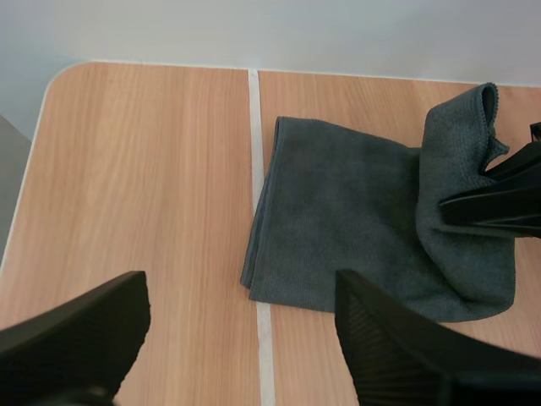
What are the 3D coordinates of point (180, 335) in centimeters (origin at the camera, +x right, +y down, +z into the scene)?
(-7.9, 11.1, 27.1)

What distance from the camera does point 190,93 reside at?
0.360 m

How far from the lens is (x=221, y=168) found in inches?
13.04

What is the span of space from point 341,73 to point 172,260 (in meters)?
0.290

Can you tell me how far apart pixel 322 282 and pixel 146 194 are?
18.4 centimetres

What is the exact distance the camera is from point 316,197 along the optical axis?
1.082ft

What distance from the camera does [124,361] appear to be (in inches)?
3.94

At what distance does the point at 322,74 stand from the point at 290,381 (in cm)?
32.8

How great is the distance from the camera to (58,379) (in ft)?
0.235

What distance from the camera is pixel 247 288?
0.292 m

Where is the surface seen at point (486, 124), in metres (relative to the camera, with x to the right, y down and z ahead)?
(0.154, -0.056, 0.239)

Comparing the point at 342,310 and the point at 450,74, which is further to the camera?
the point at 450,74

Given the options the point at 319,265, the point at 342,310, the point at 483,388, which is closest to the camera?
the point at 483,388

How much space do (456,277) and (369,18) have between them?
10.24 inches

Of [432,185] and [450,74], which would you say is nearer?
[432,185]

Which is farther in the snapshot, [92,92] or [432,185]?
[92,92]

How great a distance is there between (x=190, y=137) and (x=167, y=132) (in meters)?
0.024

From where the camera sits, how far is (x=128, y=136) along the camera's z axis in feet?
1.088

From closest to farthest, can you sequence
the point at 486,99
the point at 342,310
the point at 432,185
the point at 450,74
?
the point at 342,310 → the point at 486,99 → the point at 432,185 → the point at 450,74

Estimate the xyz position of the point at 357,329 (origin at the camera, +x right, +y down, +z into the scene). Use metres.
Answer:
(0.023, 0.036, 0.091)

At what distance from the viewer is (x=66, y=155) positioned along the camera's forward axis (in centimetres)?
31.6

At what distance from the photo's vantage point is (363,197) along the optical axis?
336 millimetres

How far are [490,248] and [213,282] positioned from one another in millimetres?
237
